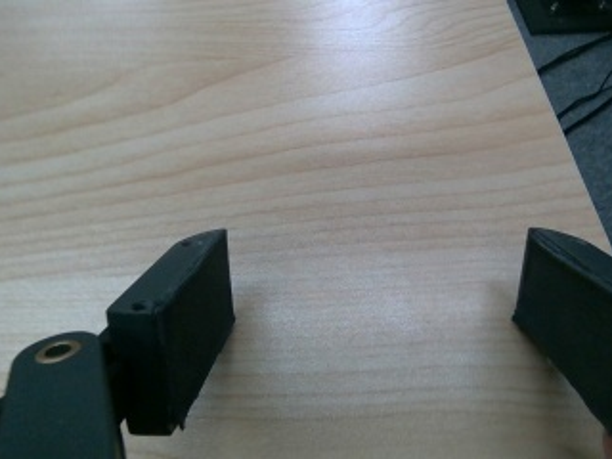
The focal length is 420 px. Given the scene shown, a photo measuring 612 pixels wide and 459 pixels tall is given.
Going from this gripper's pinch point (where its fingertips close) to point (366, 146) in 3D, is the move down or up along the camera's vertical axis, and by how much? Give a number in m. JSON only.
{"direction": "up", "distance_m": 0.033}

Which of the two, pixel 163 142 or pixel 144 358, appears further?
pixel 163 142

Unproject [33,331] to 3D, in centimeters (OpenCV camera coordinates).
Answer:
(-6.9, 2.6, 11.1)

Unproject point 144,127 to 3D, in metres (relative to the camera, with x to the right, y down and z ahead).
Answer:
(-0.054, -0.034, 0.144)

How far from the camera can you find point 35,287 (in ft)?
0.386

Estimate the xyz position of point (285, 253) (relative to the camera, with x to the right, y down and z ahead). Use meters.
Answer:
(-0.005, 0.007, 0.115)

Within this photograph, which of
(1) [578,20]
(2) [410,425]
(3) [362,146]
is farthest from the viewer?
(1) [578,20]

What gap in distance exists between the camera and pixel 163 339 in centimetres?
6.4

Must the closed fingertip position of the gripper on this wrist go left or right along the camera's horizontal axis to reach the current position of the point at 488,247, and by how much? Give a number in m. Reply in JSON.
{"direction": "right", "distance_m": 0.031}

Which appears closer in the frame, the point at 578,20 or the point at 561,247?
the point at 561,247

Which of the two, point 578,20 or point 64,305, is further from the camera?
point 578,20

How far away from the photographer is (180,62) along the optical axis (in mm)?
160

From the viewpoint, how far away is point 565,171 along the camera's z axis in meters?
0.119

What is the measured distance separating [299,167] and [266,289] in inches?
1.60

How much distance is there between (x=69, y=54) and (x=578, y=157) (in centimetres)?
109.7

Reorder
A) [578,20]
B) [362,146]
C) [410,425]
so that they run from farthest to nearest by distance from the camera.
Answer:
[578,20], [362,146], [410,425]

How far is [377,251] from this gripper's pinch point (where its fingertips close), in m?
0.002

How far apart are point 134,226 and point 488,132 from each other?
11.2cm

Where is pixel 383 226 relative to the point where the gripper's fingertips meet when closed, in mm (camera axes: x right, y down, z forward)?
(3, -7, 5)

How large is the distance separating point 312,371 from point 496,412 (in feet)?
0.140

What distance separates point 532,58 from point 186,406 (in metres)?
1.364

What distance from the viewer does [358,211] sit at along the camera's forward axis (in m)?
0.119

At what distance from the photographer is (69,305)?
11.4 cm

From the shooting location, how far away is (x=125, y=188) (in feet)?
0.433

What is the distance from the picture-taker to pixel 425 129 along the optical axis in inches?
5.20

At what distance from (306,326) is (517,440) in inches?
2.11

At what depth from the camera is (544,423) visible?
87mm
